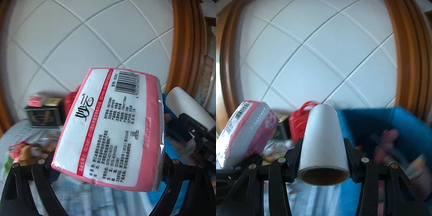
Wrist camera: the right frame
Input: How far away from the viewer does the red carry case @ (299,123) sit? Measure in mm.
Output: 655
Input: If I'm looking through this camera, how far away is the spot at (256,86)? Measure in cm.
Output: 74.5
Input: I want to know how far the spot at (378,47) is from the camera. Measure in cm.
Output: 62.1
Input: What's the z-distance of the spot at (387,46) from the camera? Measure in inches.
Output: 23.9
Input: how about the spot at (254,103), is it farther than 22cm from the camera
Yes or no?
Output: No.
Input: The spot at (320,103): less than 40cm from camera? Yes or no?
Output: No.
